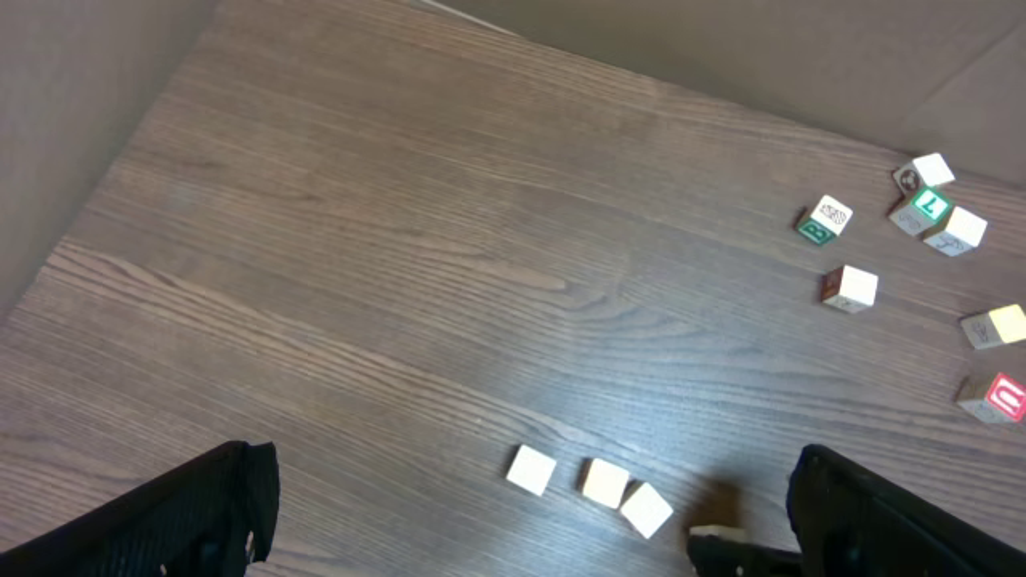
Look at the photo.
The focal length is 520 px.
[INFO] the acorn-marked cube located at <824, 218> - width: 3.4 cm
[INFO] the plain pale cube located at <606, 478> - width: 3.2 cm
[INFO] viewer distance to the plain pale cube located at <606, 478>: 40.7 cm
